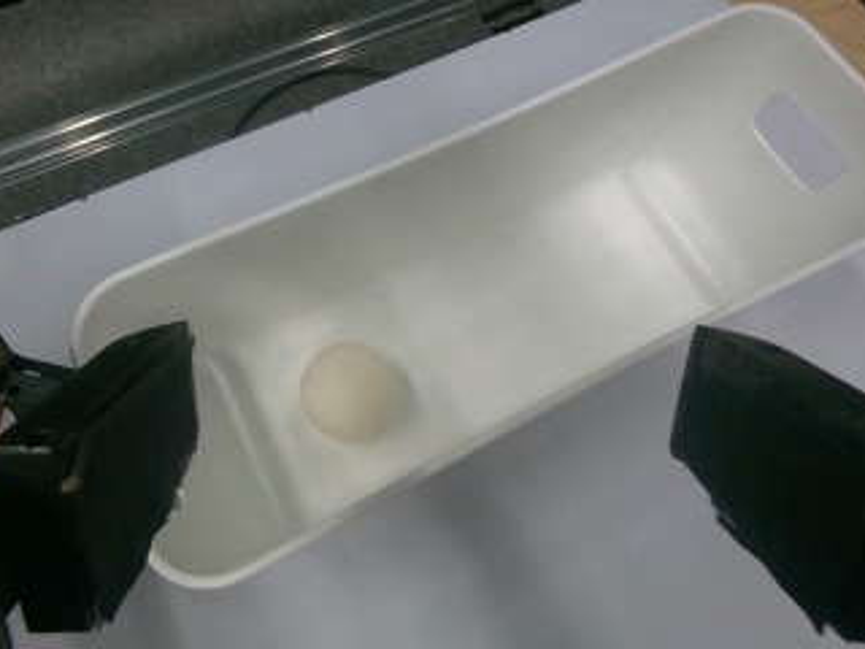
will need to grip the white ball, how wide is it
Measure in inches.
roughly 2 inches
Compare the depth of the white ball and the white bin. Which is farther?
It would be the white bin.
